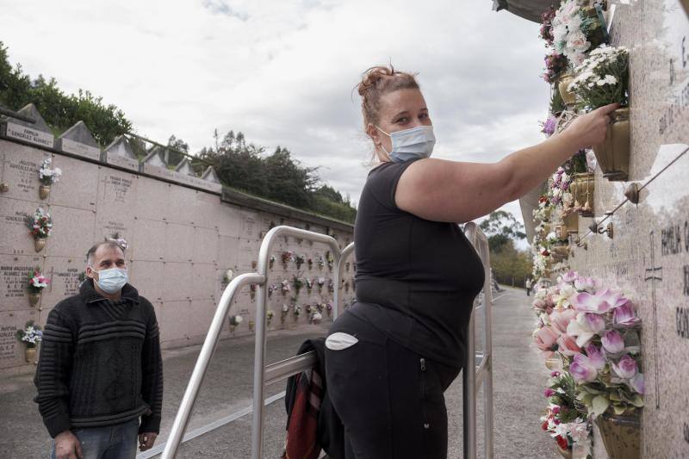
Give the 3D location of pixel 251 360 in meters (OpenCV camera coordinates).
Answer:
(-1.52, 2.15, 8.62)

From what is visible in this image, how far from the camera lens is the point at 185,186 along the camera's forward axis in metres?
10.8

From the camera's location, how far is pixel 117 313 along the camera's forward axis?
304 cm

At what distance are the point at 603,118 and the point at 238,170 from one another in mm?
18593

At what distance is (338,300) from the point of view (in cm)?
238

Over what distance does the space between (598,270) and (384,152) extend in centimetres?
170

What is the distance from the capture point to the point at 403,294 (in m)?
1.37

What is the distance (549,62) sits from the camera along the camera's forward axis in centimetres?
370

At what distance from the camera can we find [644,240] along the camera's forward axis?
1.77 m

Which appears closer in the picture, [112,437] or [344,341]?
[344,341]

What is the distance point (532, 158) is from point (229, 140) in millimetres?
22846

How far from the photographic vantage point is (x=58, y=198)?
26.1 feet

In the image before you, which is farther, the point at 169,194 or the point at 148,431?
the point at 169,194

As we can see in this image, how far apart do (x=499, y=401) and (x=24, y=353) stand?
20.7ft

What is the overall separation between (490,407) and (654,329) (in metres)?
0.97

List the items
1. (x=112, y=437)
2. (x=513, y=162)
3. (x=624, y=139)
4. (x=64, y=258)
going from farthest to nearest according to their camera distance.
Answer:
(x=64, y=258) > (x=112, y=437) > (x=624, y=139) > (x=513, y=162)

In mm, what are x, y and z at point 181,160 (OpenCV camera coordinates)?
(-3571, -1507, 11461)

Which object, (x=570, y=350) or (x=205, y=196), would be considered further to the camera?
(x=205, y=196)

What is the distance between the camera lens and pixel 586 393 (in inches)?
76.2

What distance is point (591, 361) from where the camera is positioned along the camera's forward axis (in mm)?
1856

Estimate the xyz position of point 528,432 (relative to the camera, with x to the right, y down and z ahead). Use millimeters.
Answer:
(1699, 1878, 4840)

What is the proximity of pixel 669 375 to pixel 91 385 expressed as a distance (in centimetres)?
268

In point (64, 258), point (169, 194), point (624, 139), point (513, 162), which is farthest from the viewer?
point (169, 194)
